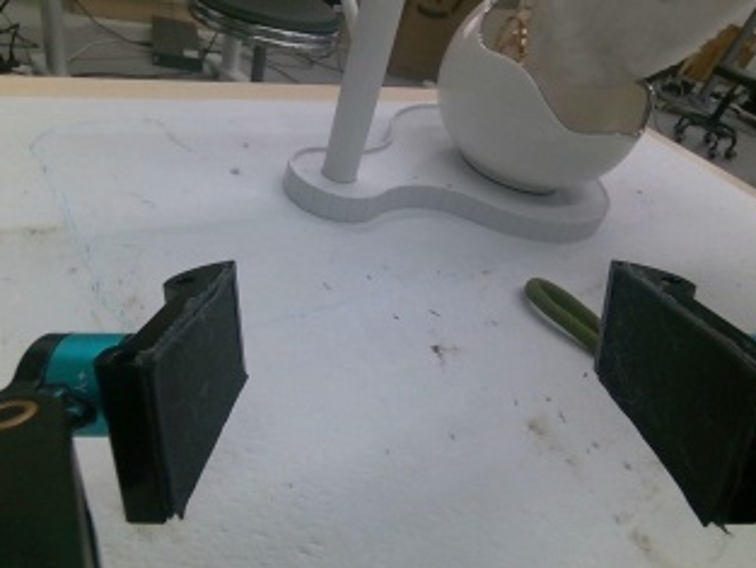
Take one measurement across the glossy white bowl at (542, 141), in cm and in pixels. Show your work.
Physical span ~ 12.1 cm
Edge pixels: (444, 66), (619, 159)
Apparent span = sqrt((619 - 444)**2 + (159 - 66)**2) = 198 px
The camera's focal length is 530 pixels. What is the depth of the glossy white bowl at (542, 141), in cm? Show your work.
Distance from the camera = focal length * physical span / apparent span = 530 * 12.1 / 198 = 32.4 cm
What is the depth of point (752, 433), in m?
0.069
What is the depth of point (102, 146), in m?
0.278
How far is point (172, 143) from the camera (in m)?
0.299
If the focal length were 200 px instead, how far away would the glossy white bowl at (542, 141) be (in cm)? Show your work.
Distance from the camera = focal length * physical span / apparent span = 200 * 12.1 / 198 = 12.2 cm
